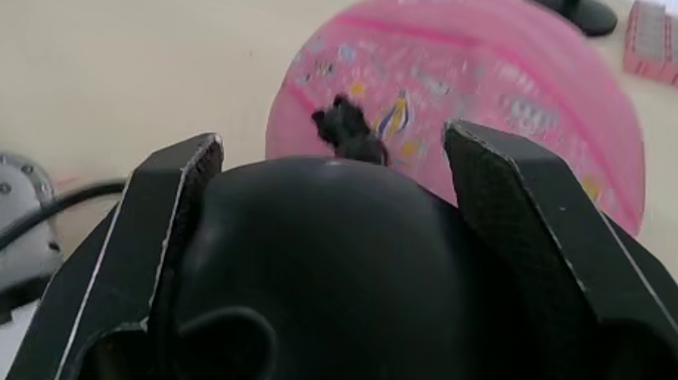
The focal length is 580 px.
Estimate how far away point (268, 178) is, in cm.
7.7
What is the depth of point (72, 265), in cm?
6.5
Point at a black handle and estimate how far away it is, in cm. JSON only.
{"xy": [344, 308], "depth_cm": 6.3}
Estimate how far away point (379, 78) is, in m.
0.23
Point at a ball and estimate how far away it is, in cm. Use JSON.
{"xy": [498, 80], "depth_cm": 21.6}
